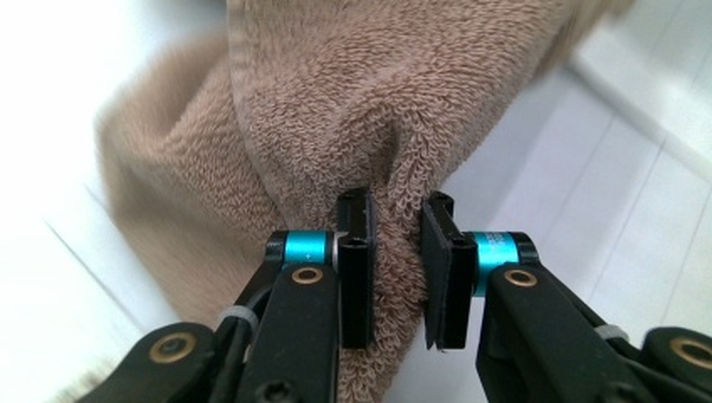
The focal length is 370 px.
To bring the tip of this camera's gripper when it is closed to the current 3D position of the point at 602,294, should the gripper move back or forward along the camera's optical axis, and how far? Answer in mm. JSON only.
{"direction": "forward", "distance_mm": 29}

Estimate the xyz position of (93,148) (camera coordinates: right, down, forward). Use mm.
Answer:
(-133, -27, 182)

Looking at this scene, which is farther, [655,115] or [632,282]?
[655,115]

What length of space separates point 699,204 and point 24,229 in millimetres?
301

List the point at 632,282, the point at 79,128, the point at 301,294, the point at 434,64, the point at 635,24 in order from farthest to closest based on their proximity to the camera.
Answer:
the point at 635,24 > the point at 79,128 > the point at 632,282 > the point at 434,64 > the point at 301,294

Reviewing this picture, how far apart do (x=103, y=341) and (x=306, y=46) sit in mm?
133

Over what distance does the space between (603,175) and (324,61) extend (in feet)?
0.46

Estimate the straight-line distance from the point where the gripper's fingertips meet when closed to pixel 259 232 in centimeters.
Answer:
4.1

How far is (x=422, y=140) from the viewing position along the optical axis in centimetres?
9.8

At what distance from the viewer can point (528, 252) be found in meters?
0.08

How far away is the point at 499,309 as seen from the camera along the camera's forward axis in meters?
0.06

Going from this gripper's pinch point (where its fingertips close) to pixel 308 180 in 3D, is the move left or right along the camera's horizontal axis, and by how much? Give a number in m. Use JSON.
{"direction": "left", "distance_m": 0.023}

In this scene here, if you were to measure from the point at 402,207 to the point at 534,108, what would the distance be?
0.431 ft

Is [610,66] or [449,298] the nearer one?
[449,298]

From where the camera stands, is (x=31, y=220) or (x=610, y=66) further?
(x=610, y=66)

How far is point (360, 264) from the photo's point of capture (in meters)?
0.08

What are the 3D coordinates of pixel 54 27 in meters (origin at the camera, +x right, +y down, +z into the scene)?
(-0.191, -0.110, 0.229)

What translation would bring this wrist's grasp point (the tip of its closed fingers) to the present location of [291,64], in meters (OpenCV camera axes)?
(-0.030, -0.051, 0.002)

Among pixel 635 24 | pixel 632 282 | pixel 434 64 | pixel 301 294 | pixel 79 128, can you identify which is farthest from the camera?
pixel 635 24

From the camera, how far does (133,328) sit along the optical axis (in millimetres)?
140

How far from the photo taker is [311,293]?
2.54 inches

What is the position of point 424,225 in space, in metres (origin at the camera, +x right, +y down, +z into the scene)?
(0.017, 0.006, 0.093)

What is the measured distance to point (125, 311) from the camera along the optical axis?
5.63 inches

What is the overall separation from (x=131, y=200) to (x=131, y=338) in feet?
0.17

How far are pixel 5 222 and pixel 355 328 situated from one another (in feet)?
0.59

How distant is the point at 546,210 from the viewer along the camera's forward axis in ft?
0.53

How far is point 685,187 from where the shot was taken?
165 millimetres
